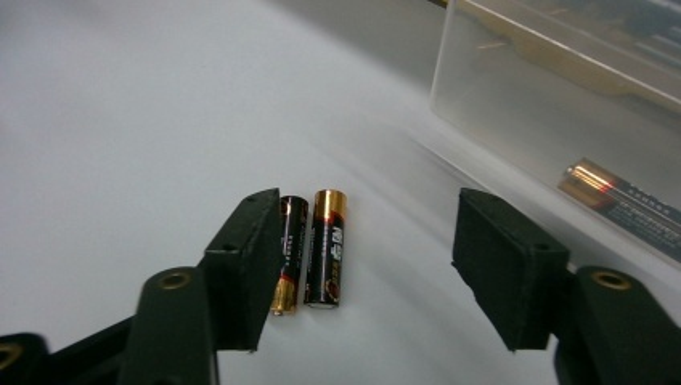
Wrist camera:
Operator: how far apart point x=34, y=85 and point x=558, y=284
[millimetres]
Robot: Around 293 mm.
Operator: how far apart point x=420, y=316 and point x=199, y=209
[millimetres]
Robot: Around 113 mm.
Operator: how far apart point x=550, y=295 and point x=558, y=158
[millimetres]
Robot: Around 122 mm.
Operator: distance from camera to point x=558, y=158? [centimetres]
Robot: The camera is 16.7 cm from point x=558, y=158.
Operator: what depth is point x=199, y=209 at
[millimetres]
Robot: Roughly 170 mm from the viewpoint.
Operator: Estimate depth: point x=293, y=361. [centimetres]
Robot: 13.7 cm.
